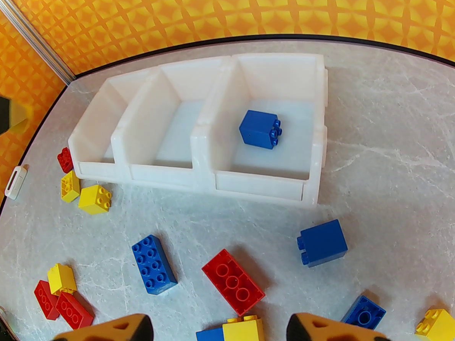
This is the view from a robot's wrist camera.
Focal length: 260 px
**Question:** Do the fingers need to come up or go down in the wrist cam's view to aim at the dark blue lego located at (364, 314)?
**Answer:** It has to go down to point at the dark blue lego located at (364, 314).

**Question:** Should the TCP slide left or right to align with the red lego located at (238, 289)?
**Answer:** Right, judging by the image.

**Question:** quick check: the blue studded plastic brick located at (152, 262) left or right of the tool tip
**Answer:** Hmm, left.

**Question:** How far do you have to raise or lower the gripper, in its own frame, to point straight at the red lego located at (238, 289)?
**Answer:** The up/down move of the end effector in its own frame that lines it up with the red lego located at (238, 289) is 4.1 inches down.

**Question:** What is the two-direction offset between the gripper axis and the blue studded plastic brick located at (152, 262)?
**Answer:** Aligning the claw with the blue studded plastic brick located at (152, 262) in the tool frame takes 2.8 inches left and 4.5 inches down.

